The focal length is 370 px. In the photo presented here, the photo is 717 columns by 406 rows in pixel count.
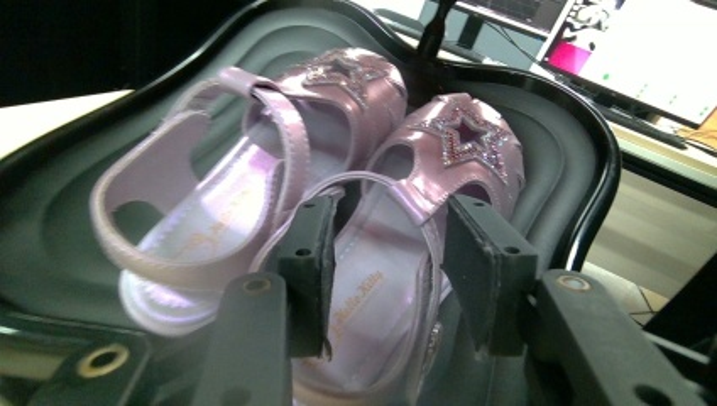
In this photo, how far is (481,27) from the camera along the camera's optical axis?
4.831 feet

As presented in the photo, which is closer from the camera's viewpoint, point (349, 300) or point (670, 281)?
point (349, 300)

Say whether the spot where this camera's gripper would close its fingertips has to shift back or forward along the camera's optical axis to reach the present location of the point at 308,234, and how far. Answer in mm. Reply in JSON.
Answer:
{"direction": "back", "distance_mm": 28}

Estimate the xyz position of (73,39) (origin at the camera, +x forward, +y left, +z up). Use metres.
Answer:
(1.261, 0.983, 0.563)

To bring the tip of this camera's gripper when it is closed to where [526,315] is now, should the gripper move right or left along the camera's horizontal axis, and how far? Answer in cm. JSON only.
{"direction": "right", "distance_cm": 2.5}

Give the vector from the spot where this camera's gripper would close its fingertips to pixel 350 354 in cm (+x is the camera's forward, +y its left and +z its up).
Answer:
(2.5, 1.1, -5.0)

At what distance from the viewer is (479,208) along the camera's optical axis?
0.097 metres

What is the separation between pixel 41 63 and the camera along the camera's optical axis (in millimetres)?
1210

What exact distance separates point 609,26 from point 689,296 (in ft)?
2.928

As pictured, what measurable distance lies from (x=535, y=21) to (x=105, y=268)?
61.41 inches

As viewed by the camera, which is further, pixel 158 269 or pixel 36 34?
pixel 36 34

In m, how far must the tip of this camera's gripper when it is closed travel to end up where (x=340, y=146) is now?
0.081

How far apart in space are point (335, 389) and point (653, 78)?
157.3 cm

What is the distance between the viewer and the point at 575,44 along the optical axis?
1313 millimetres

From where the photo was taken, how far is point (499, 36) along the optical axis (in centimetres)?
144.7

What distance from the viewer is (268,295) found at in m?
0.067

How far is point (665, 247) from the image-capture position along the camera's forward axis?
1.210 metres

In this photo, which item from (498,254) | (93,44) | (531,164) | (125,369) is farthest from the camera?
(93,44)

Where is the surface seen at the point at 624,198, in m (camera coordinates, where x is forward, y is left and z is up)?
(1.221, -0.894, 0.013)

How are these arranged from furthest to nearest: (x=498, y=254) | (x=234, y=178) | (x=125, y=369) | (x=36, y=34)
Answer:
(x=36, y=34) > (x=234, y=178) > (x=498, y=254) > (x=125, y=369)

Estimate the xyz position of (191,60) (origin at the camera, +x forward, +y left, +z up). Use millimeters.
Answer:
(239, 108, 93)

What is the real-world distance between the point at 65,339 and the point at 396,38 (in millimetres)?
249

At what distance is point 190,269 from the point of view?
110mm

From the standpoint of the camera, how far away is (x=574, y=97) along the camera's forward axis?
0.243 metres

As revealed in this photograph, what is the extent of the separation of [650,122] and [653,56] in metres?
0.225

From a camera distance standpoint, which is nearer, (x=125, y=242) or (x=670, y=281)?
(x=125, y=242)

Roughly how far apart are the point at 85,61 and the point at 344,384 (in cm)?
164.9
